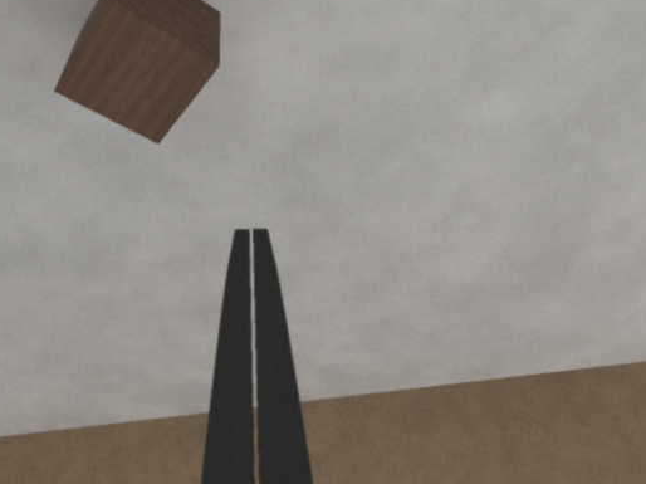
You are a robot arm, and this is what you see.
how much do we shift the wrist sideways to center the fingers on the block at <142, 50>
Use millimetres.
Roughly 40 millimetres left for the block at <142, 50>.

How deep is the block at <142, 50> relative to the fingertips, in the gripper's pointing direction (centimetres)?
I'd say 9.4 centimetres.

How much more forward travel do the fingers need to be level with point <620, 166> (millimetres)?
Point <620, 166>: 148 millimetres.

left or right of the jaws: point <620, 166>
Pretty sure it's right.

